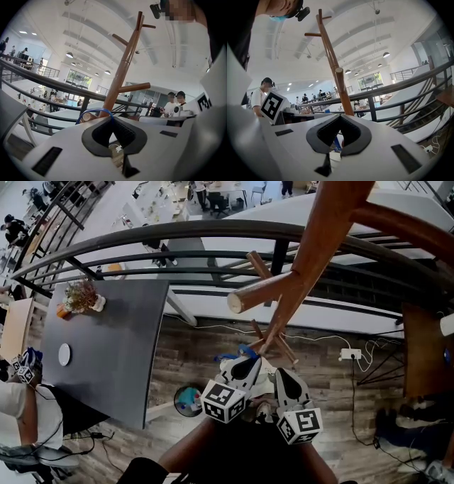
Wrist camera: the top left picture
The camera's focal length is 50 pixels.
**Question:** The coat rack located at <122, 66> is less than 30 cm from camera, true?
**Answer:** yep

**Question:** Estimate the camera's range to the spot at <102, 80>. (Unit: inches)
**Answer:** about 252.1 in

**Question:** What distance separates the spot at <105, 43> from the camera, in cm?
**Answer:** about 278.4 cm

